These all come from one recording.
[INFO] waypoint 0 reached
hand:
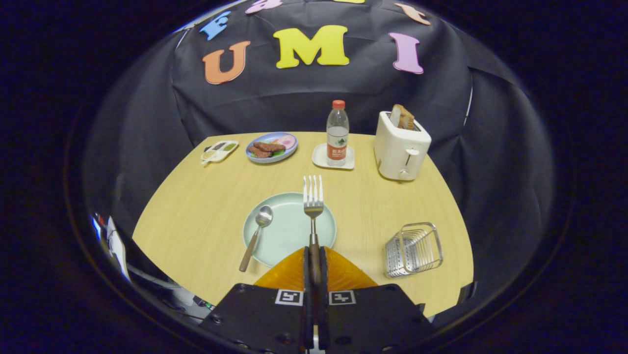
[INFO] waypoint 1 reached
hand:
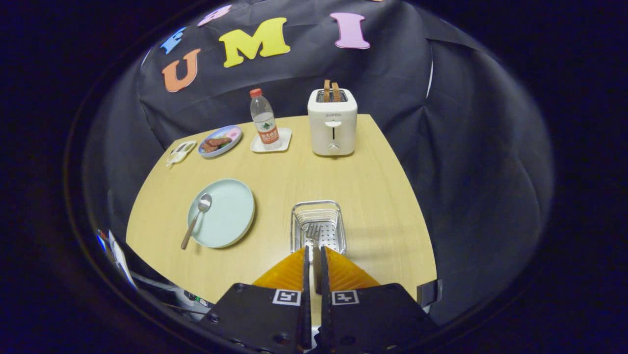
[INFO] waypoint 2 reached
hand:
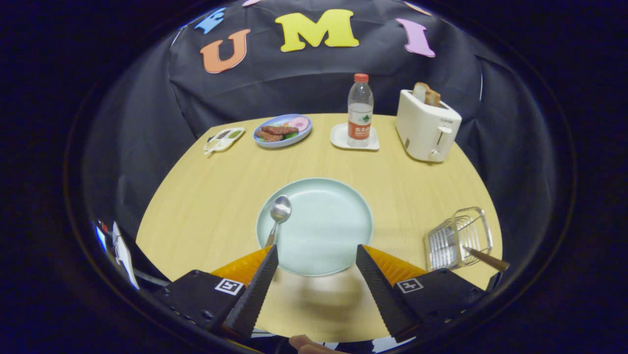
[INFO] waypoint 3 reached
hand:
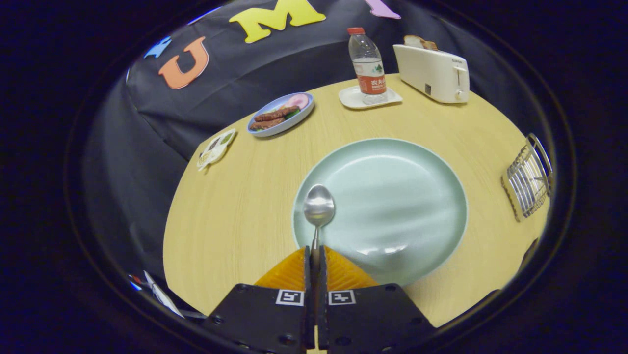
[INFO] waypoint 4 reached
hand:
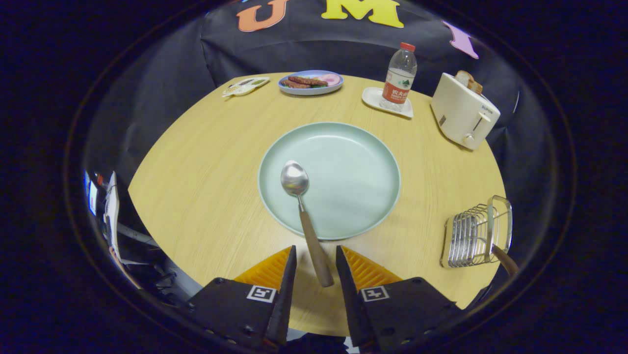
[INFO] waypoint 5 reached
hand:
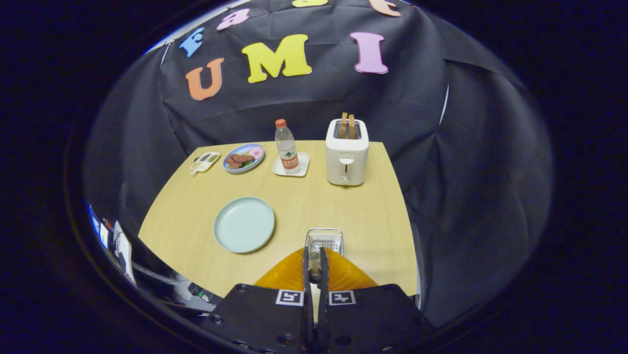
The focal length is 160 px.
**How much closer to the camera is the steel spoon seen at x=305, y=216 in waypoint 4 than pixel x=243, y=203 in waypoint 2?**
0.148 m

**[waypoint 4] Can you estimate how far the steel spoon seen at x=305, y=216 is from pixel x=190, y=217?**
0.215 m

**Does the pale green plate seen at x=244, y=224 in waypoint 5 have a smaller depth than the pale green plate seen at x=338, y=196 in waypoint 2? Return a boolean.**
False

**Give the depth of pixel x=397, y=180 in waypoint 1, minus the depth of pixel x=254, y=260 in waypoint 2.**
0.272 m

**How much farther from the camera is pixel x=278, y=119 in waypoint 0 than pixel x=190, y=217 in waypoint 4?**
0.602 m

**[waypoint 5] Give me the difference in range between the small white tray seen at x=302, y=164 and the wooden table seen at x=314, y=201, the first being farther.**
0.130 m

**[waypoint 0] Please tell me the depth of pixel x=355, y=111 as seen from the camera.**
0.720 m

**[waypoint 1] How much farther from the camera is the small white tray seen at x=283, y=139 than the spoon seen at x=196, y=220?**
0.226 m

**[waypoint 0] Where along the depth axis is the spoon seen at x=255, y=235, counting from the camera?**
0.298 m

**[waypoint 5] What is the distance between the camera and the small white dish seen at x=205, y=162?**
0.685 m

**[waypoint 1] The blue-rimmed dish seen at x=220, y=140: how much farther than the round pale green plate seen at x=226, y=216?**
0.207 m

